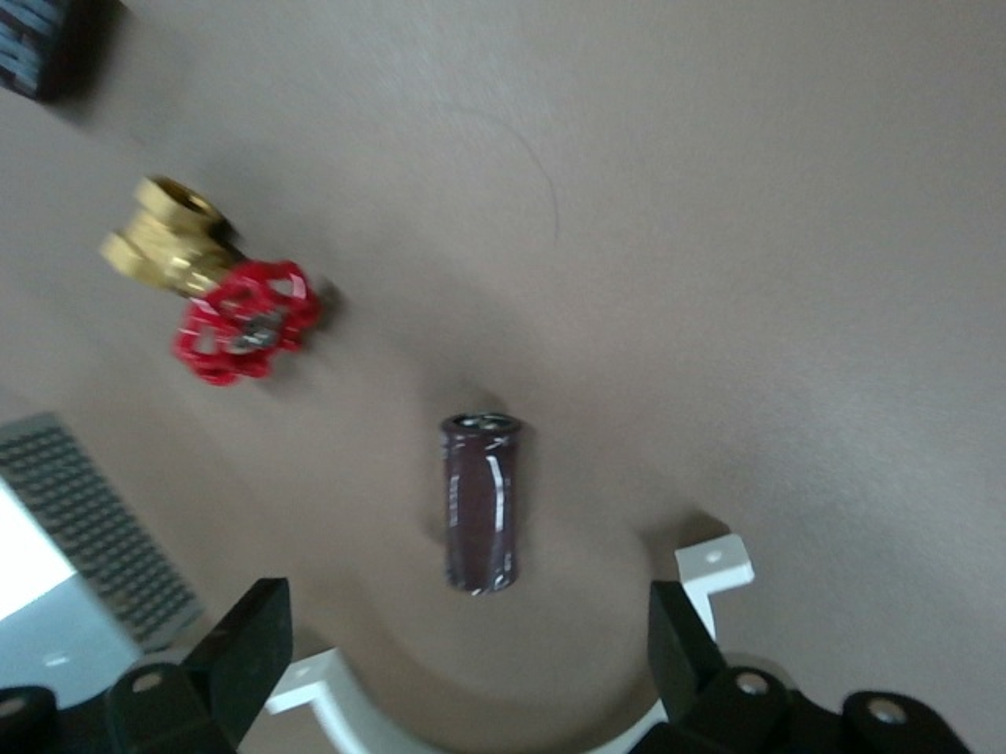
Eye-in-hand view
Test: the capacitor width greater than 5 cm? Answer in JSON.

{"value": false}

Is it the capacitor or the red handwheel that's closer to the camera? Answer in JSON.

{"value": "red handwheel"}

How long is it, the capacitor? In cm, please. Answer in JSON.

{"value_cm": 6.8}

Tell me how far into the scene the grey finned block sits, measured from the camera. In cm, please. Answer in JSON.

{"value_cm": 24.4}

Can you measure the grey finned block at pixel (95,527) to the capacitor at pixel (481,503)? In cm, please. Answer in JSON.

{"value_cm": 16.0}

